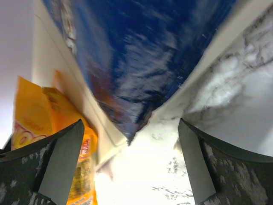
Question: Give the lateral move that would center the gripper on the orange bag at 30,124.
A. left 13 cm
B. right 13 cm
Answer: A

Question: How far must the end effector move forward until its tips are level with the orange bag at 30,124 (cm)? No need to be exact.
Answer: 4 cm

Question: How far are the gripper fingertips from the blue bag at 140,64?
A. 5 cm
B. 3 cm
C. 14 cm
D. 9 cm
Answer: D

